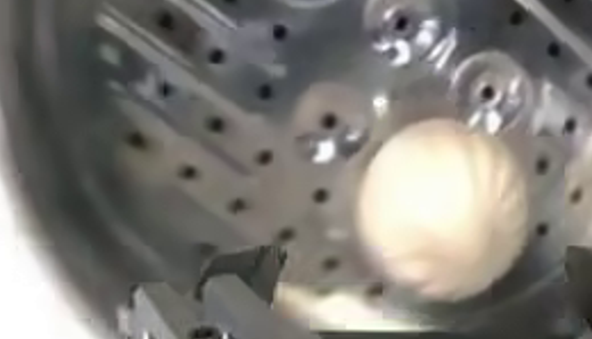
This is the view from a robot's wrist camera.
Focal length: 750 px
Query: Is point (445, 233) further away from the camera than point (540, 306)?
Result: no
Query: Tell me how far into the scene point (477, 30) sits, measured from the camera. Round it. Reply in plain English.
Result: The picture puts point (477, 30) at a depth of 13 in.
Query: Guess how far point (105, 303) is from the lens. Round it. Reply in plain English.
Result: Point (105, 303) sits 11 in from the camera.
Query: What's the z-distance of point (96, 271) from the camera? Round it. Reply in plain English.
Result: Point (96, 271) lies at roughly 11 in from the camera.
